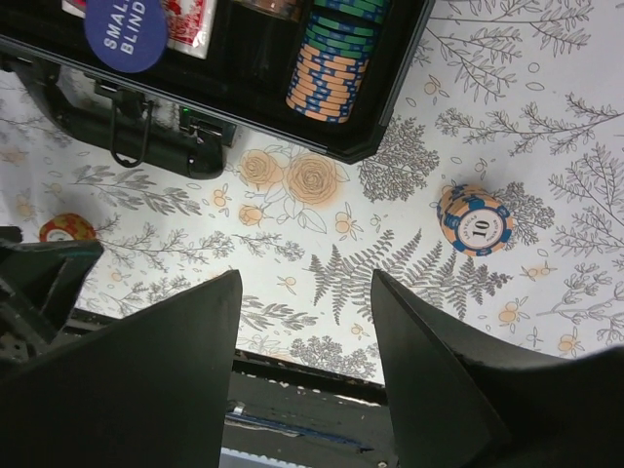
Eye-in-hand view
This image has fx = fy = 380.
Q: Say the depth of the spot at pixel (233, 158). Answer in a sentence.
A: From the lens, the spot at pixel (233, 158) is about 28.3 cm away.
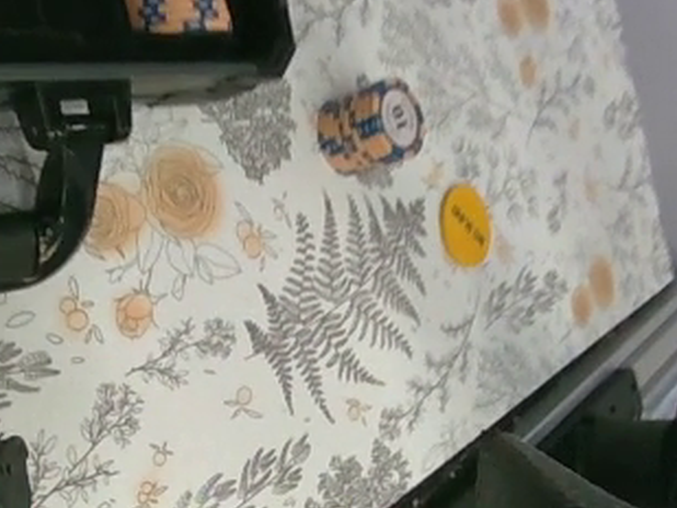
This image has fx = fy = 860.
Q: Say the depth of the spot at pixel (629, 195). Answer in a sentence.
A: From the lens, the spot at pixel (629, 195) is about 70.2 cm away.
